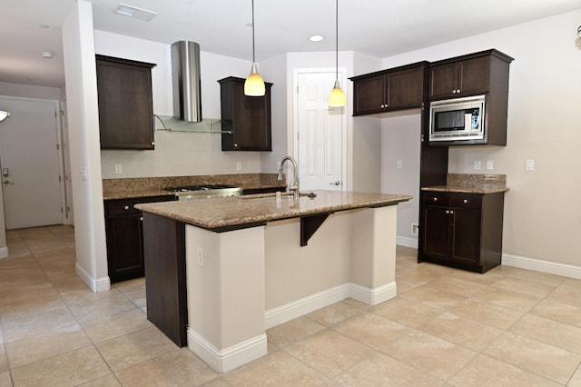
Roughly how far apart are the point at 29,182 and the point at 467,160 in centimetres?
756

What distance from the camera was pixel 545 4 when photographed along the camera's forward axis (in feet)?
11.8

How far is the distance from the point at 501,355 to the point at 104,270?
11.4 ft

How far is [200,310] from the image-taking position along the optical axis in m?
2.37

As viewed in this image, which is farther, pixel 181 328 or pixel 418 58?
pixel 418 58

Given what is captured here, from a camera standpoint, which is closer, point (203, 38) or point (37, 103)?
point (203, 38)

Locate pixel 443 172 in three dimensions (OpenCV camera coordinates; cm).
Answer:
(198, -28, 476)

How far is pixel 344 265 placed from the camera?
3371 millimetres

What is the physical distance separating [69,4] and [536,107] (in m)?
4.89

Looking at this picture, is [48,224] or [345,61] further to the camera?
[48,224]

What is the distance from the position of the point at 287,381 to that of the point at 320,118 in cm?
376

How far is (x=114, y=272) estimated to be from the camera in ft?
12.5

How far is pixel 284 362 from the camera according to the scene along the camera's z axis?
7.59 ft

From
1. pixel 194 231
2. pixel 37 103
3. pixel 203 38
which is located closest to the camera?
pixel 194 231

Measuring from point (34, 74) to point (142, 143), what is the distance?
3509 millimetres

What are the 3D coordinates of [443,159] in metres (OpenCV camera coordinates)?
(1.97, -0.44, 4.73)

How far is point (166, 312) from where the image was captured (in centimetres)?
264

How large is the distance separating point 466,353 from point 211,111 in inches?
166

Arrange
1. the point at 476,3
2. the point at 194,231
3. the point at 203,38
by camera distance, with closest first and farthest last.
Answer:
the point at 194,231, the point at 476,3, the point at 203,38

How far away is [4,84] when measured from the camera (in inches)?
260

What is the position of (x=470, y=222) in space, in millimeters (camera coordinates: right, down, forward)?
(1993, 316, 4070)

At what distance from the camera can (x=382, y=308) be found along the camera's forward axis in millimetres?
3145

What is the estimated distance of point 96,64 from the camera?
3863 mm
